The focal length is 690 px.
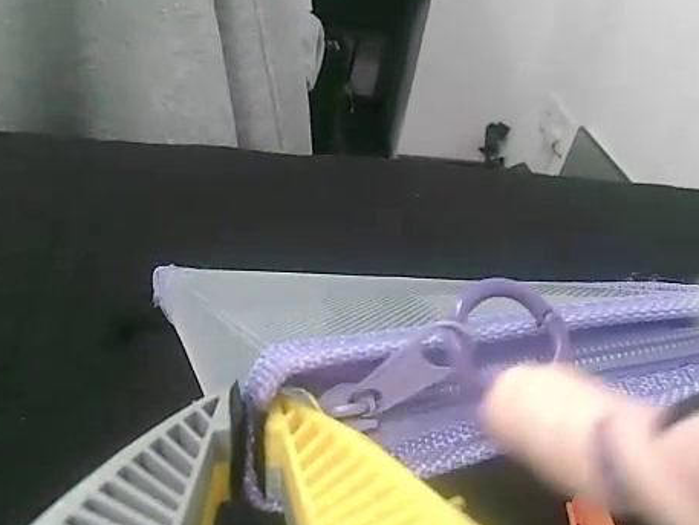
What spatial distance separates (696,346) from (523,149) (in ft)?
5.841

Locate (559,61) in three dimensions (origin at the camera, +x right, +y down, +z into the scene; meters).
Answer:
(0.507, -0.485, 1.730)

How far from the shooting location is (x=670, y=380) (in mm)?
183

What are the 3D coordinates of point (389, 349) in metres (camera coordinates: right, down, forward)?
(0.008, 0.019, 0.148)

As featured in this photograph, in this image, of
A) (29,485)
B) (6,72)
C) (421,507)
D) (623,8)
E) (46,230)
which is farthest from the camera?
(623,8)

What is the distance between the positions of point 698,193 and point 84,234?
0.413m

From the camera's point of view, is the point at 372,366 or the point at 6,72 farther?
the point at 6,72

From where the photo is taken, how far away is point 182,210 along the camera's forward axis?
1.300 feet

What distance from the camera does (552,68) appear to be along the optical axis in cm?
175.4

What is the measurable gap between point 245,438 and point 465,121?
2133 mm

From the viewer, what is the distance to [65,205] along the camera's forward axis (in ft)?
1.255

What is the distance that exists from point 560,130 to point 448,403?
5.504 ft

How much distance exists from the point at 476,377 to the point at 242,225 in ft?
0.844

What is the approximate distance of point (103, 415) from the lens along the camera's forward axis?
10.72 inches

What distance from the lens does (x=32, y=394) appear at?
0.904ft

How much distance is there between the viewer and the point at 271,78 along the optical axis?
0.582 metres

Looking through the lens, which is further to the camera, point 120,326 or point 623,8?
point 623,8

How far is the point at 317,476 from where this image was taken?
0.357ft

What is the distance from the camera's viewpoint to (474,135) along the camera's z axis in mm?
2126

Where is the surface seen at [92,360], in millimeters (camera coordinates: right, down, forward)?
(-111, 42, 295)

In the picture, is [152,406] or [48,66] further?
[48,66]

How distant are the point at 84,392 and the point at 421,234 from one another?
0.212 meters

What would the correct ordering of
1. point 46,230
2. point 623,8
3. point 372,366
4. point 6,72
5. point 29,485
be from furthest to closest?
point 623,8 → point 6,72 → point 46,230 → point 29,485 → point 372,366
